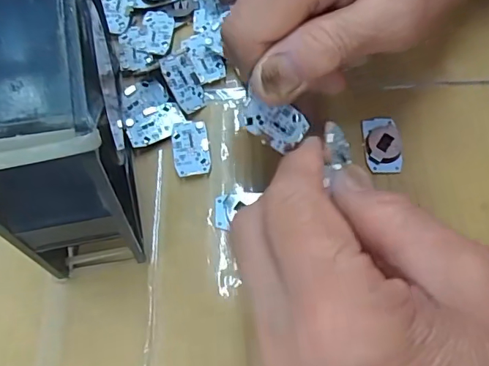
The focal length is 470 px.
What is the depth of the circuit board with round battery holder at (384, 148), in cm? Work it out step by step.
Edge pixels: (381, 117), (381, 173)
Physical size ≈ 2.8 cm
Size in the image = 173 - 117 = 56 px
Distance = focal length × physical size / size in the image = 470 × 2.8 / 56 = 23.5 cm
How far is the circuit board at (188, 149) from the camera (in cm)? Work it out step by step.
Edge pixels: (190, 120), (190, 176)
Physical size ≈ 2.8 cm
Size in the image = 176 - 120 = 56 px
Distance = focal length × physical size / size in the image = 470 × 2.8 / 56 = 23.5 cm
